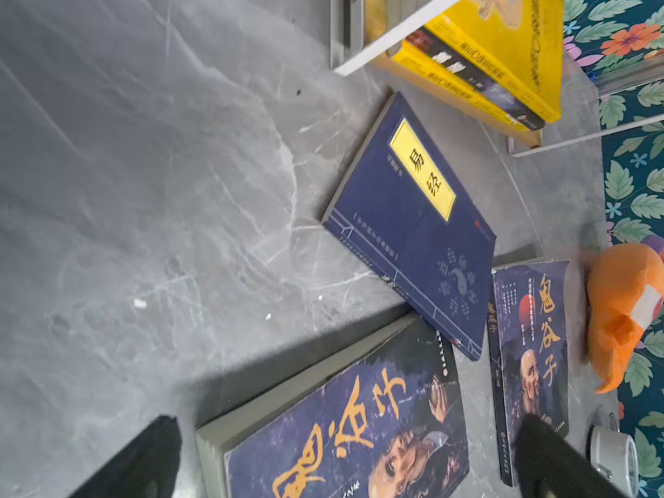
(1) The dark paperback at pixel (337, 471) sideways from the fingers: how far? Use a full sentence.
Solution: To be in line with the dark paperback at pixel (337, 471), the fingertips should slide 0.6 centimeters to the left.
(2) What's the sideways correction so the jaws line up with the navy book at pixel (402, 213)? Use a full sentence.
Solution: To line the gripper up with the navy book at pixel (402, 213), it needs to move 4.5 centimeters to the right.
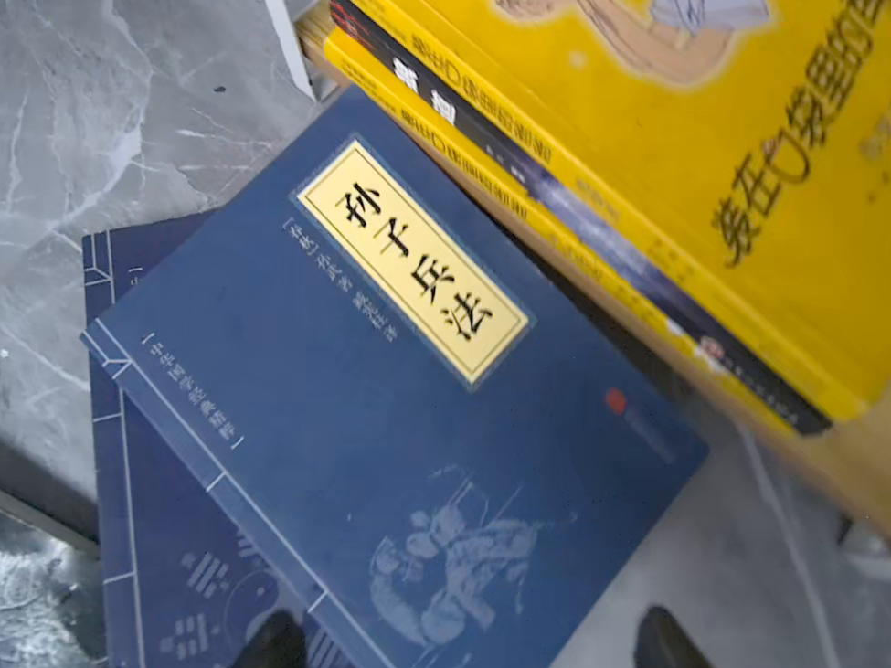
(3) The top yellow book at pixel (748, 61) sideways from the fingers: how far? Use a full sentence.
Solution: To be in line with the top yellow book at pixel (748, 61), the fingertips should slide 9.5 centimeters to the right.
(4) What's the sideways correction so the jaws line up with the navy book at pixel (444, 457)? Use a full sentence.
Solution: To line the gripper up with the navy book at pixel (444, 457), it needs to move 0.4 centimeters to the left.
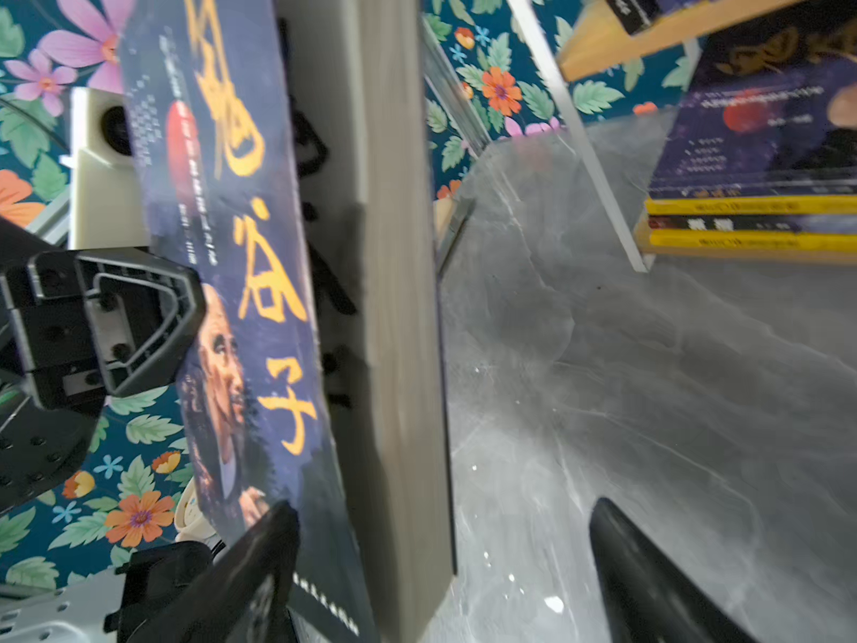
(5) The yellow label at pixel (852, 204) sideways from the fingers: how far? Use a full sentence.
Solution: To be in line with the yellow label at pixel (852, 204), the fingertips should slide 25.1 centimeters to the right.
